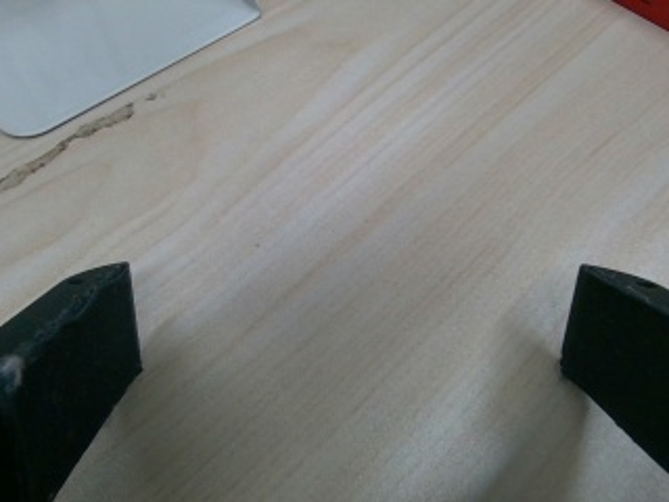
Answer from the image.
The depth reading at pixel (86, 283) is 7.2 cm.
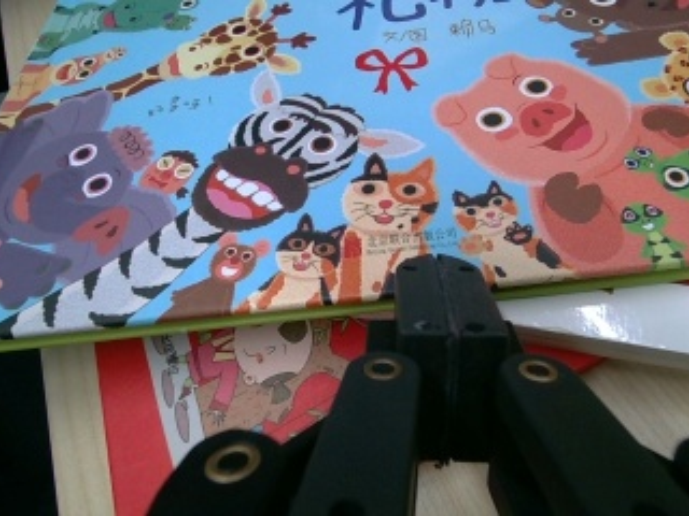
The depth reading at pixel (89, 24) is 22.3 cm.
